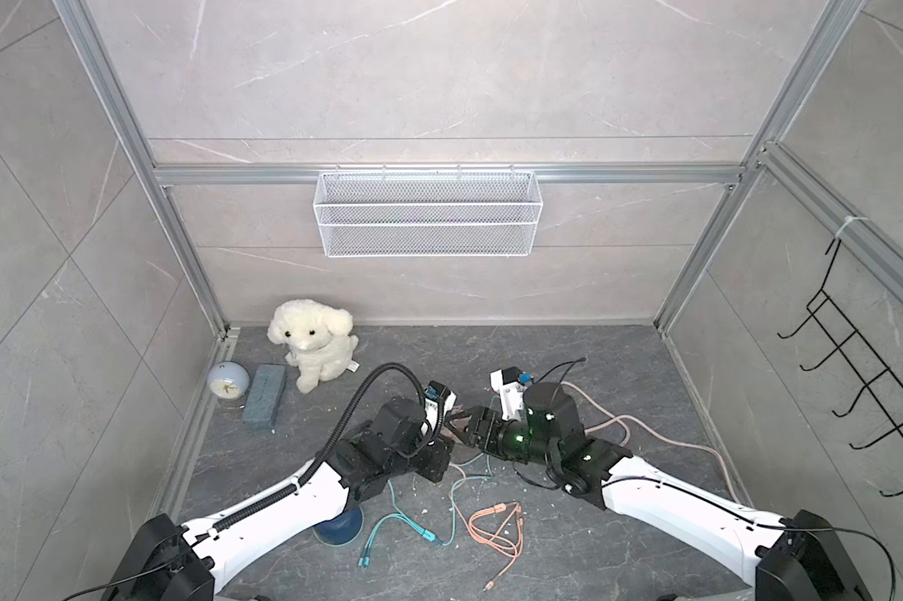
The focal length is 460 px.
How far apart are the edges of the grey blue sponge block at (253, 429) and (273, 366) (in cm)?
16.1
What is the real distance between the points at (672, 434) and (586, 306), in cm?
39.2
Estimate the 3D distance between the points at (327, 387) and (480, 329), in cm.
42.4
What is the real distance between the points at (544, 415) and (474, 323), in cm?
65.2
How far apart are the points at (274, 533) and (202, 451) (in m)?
0.632
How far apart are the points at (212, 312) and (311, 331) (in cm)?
40.9
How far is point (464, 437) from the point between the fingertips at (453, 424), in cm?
7.9
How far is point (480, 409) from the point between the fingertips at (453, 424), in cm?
9.6
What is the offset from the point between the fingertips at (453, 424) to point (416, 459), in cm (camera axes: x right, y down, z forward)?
-6.3, 3.8, -11.1
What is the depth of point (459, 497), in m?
0.927
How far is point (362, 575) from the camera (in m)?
0.835
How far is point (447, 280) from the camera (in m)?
1.159
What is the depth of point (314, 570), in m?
0.841
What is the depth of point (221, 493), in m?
0.936
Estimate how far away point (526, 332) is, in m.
1.222
